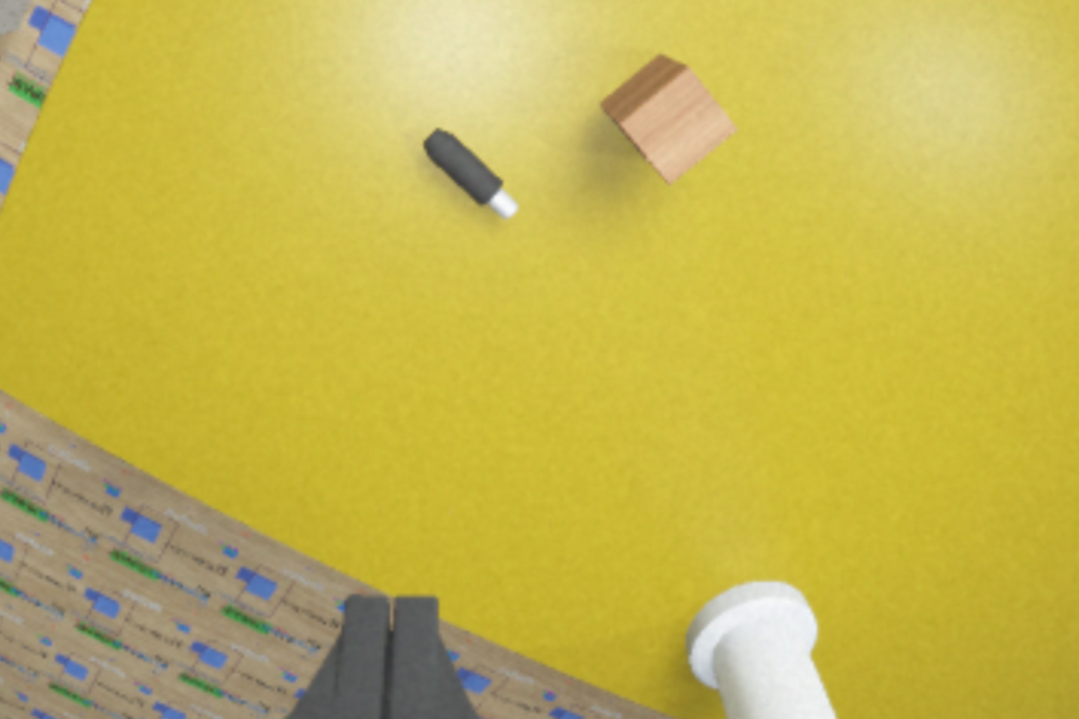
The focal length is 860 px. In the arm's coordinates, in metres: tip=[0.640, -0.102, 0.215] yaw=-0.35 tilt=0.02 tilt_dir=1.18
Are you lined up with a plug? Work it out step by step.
Plug: pixel (467, 172)
Going straight down, the gripper lands at: (430, 165)
Offset right in the picture ~ 0.018 m
Offset up in the picture ~ 0.000 m
Picture right, in the arm's axes = (cos(yaw), sin(yaw)) = (cos(-0.35), sin(-0.35)) = (0.939, -0.343)
Picture up, in the arm's axes = (-sin(yaw), cos(yaw)) = (0.343, 0.939)
Move = offset right * picture right + offset up * picture up = 0.018 * (0.939, -0.343) + 0.000 * (0.343, 0.939) = (0.017, -0.006) m
Goal = tip + move = (0.640, -0.102) + (0.017, -0.006) = (0.657, -0.108) m
Distance to move = sqrt(0.017**2 + (-0.006)**2) = 0.018 m
Lined up (within 0.02 m)? 0.018 < 0.02, so yes
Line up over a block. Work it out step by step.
Block: pixel (669, 117)
Going straight down, the gripper lands at: (430, 165)
Offset right in the picture ~ 0.101 m
Offset up in the picture ~ 0.035 m
Picture right, in the arm's axes = (cos(yaw), sin(yaw)) = (cos(-0.35), sin(-0.35)) = (0.939, -0.343)
Picture up, in the arm's axes = (-sin(yaw), cos(yaw)) = (0.343, 0.939)
Move = offset right * picture right + offset up * picture up = 0.101 * (0.939, -0.343) + 0.035 * (0.343, 0.939) = (0.107, -0.002) m
Goal = tip + move = (0.640, -0.102) + (0.107, -0.002) = (0.747, -0.104) m
Distance to move = sqrt(0.107**2 + (-0.002)**2) = 0.107 m
Lined up before moving (within 0.02 m)? 0.107 >= 0.02, so no
